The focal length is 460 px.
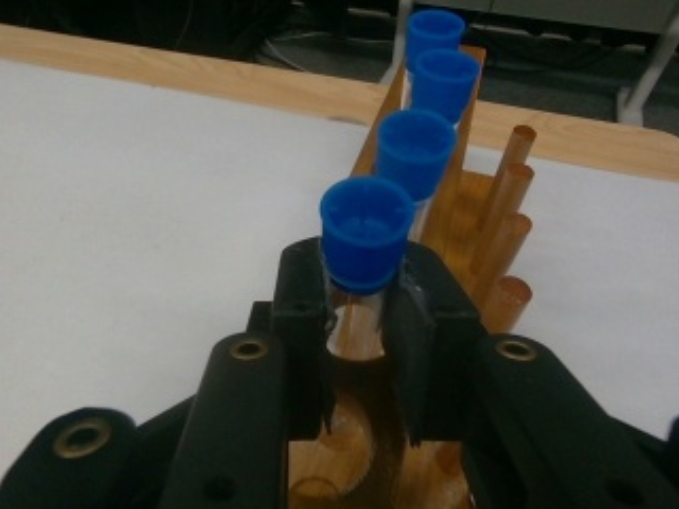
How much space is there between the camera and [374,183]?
0.231ft

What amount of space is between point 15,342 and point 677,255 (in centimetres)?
33.0

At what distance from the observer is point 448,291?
0.081 meters

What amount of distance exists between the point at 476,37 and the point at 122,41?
1.355 m

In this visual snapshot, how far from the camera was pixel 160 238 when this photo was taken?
247mm

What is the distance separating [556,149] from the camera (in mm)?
347

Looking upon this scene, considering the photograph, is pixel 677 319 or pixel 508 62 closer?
pixel 677 319

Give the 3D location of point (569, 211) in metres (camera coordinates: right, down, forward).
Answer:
(0.131, -0.025, 0.272)

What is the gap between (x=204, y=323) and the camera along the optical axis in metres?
0.211

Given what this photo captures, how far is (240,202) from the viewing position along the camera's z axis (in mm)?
268

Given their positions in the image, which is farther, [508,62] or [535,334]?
[508,62]

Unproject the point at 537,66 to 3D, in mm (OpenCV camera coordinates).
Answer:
(730, -695, 1746)

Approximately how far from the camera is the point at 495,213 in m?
0.191

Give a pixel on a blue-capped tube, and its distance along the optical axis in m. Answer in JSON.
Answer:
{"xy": [366, 234], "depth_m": 0.071}

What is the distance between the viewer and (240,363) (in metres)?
0.066

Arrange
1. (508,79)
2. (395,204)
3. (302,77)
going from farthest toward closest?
(508,79) → (302,77) → (395,204)

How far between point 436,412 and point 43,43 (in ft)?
1.814

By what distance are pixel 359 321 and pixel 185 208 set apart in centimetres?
20.6
